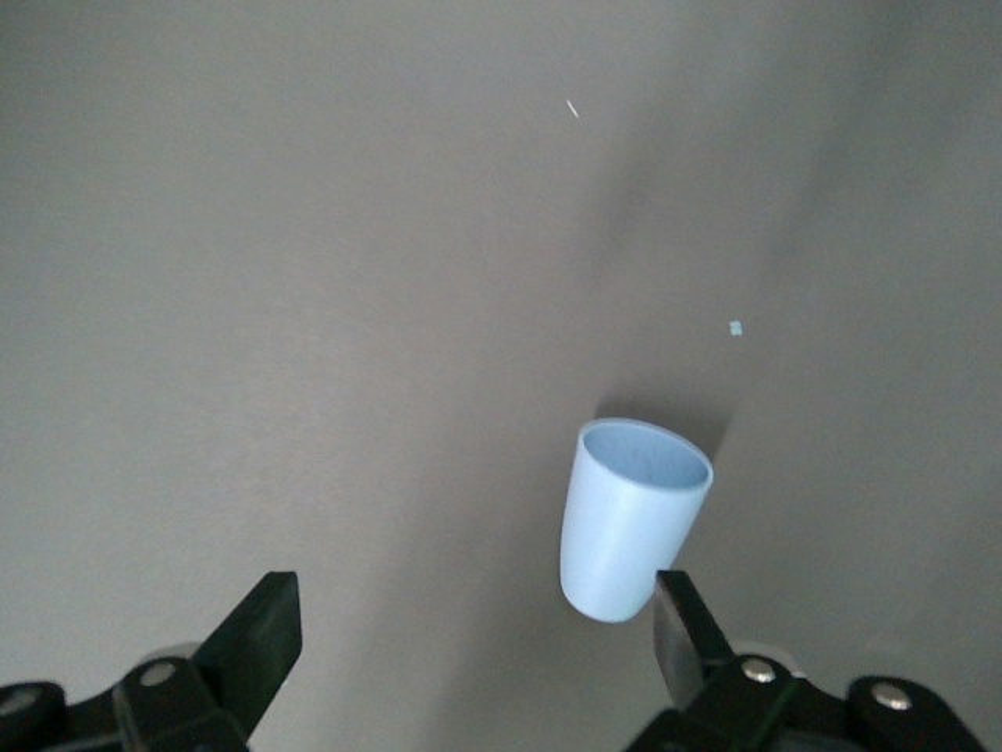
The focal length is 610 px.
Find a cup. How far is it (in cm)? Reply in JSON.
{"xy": [630, 517], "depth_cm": 31.2}
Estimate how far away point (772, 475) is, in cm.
39.6
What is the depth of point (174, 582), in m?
0.42
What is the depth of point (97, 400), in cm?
38.3
